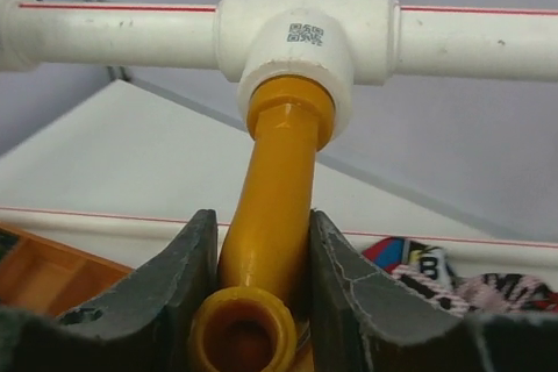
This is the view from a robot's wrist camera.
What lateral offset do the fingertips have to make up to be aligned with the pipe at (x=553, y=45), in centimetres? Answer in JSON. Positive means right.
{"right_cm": 10}

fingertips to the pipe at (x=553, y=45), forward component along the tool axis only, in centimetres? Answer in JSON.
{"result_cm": 6}

